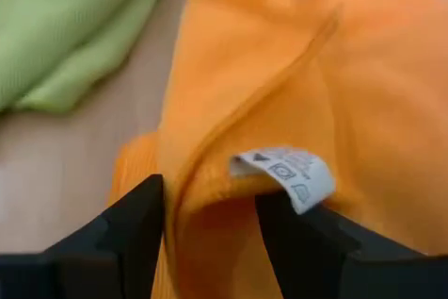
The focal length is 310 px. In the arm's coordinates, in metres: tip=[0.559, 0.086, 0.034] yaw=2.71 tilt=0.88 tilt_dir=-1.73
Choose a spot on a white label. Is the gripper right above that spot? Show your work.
White label: pixel (286, 174)
Where the gripper would land: (216, 184)
Gap right in the image ≈ 0.024 m
Gap up in the image ≈ -0.007 m (measured parallel to the ground, though from here the point appears above the landing spot)
Image right, in the arm's axes = (cos(yaw), sin(yaw)) = (cos(2.71), sin(2.71)) = (-0.908, 0.418)
Image up, in the arm's axes = (-sin(yaw), cos(yaw)) = (-0.418, -0.908)
Move = gap right × image right + gap up × image up = 0.024 × (-0.908, 0.418) + (-0.007) × (-0.418, -0.908) = (-0.019, 0.016) m
Goal = tip + move = (0.559, 0.086) + (-0.019, 0.016) = (0.540, 0.102) m
Length of the move = √((-0.019)² + 0.016²) = 0.025 m
Lined up (within 0.02 m)? 0.025 ≥ 0.02, so no
